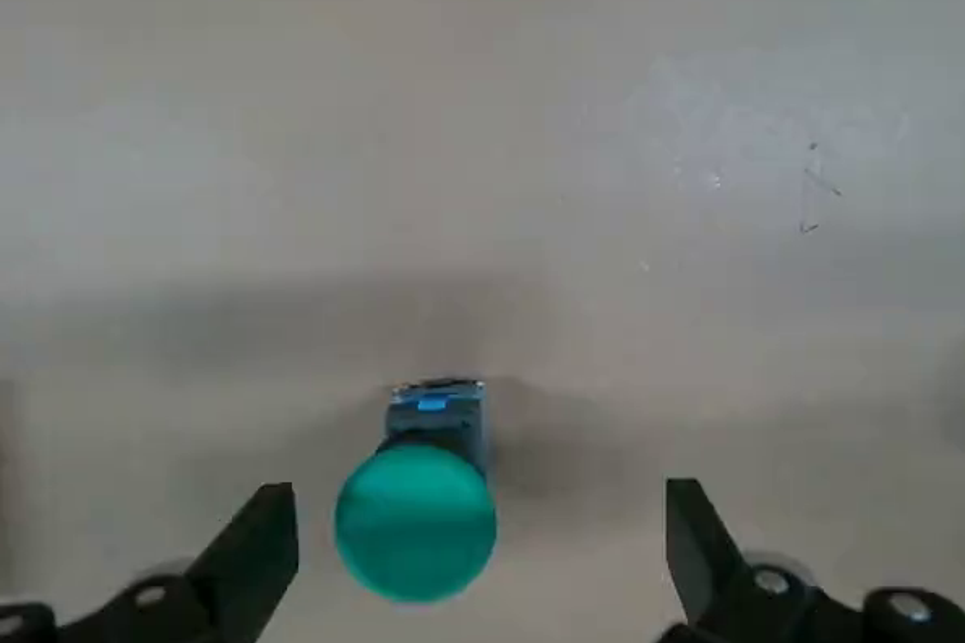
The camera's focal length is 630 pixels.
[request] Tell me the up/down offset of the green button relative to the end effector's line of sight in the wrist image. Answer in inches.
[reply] Down: 0.2 in.
